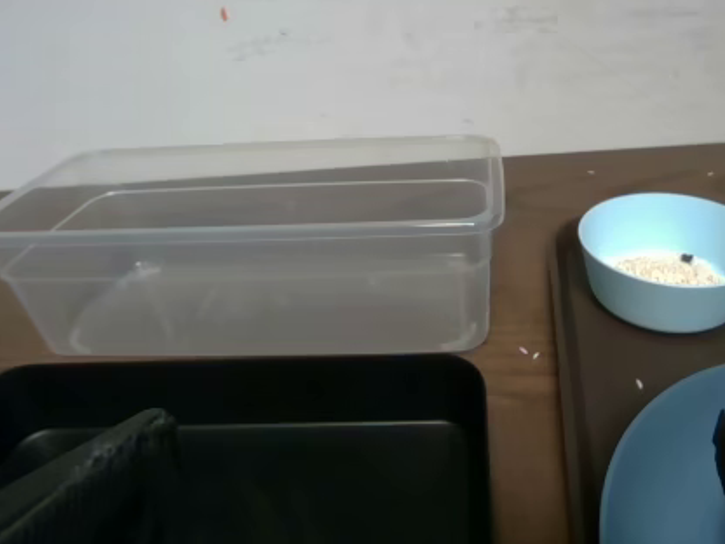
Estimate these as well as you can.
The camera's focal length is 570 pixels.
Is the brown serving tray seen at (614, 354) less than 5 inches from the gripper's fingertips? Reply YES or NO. NO.
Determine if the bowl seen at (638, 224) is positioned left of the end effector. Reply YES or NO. NO.
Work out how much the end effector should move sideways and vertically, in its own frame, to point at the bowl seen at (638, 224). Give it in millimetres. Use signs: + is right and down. [140, 104]
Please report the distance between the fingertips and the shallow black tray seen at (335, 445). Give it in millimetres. 226
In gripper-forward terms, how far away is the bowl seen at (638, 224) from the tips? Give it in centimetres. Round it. 31
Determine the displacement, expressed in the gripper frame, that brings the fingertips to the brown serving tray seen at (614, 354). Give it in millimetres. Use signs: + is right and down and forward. [101, 145, 208]
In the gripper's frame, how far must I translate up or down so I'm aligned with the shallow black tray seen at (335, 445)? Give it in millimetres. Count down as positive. 159
